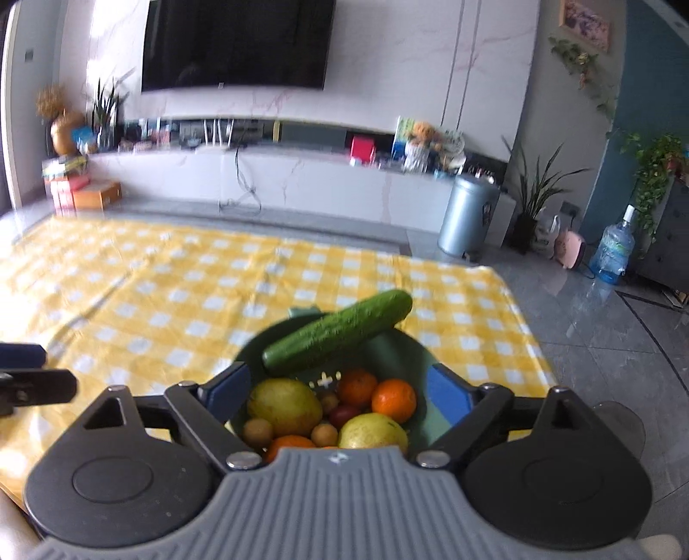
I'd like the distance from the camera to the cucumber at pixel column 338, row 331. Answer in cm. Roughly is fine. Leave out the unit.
29

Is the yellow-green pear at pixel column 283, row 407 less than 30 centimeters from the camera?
Yes

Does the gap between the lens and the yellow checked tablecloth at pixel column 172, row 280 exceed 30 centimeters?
Yes

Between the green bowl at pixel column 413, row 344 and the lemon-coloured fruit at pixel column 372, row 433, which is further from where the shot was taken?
green bowl

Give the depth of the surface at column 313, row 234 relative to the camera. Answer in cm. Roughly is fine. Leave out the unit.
161

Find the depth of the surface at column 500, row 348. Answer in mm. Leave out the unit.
440

